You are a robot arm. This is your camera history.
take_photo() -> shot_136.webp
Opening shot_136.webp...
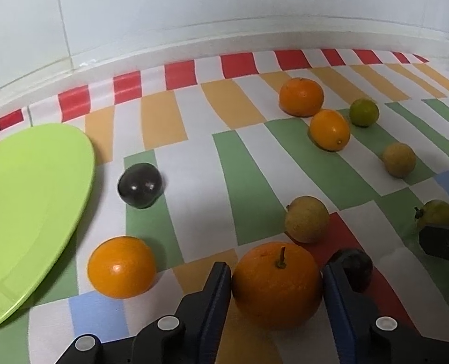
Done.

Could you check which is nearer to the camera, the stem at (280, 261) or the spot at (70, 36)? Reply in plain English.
I'd say the stem at (280, 261).

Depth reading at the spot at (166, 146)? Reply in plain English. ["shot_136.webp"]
I'd say 241 millimetres.

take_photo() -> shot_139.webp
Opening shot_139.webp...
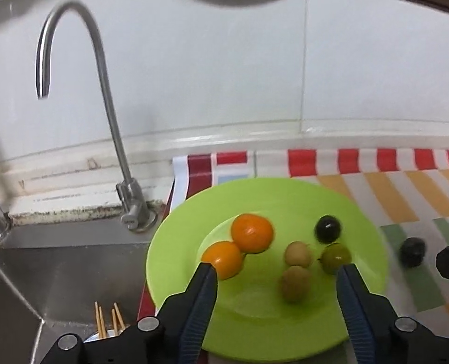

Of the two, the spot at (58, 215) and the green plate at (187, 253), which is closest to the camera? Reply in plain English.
The green plate at (187, 253), it seems.

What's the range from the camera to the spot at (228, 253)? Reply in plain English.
Estimated at 236 millimetres.

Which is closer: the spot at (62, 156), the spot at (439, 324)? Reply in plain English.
The spot at (439, 324) is in front.

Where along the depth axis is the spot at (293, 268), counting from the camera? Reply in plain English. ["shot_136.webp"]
Maybe 110 millimetres.

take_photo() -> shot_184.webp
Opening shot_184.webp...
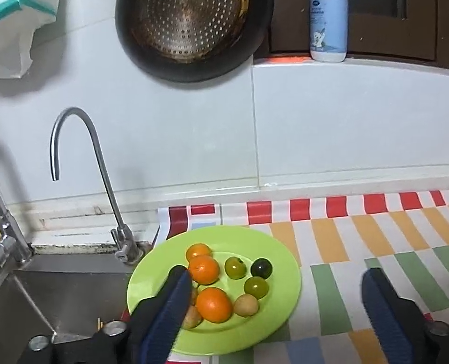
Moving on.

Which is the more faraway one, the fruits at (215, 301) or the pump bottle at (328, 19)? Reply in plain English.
The pump bottle is the farther one.

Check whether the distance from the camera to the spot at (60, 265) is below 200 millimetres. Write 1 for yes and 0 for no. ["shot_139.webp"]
0

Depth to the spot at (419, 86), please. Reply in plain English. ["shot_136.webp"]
325 millimetres from the camera.

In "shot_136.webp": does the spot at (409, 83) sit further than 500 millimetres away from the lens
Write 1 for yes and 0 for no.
0

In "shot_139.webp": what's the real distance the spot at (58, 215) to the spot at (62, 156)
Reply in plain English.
roughly 91 millimetres

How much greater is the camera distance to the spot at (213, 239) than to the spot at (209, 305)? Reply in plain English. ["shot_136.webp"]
Looks like 80 millimetres.

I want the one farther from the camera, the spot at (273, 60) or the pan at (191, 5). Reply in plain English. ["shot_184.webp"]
That would be the spot at (273, 60).

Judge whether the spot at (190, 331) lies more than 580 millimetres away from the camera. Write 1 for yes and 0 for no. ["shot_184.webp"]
0

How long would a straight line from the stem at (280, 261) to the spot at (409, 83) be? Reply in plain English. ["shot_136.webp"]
Close to 365 millimetres.

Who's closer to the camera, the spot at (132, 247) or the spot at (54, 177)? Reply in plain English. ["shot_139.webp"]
The nearer one is the spot at (132, 247).

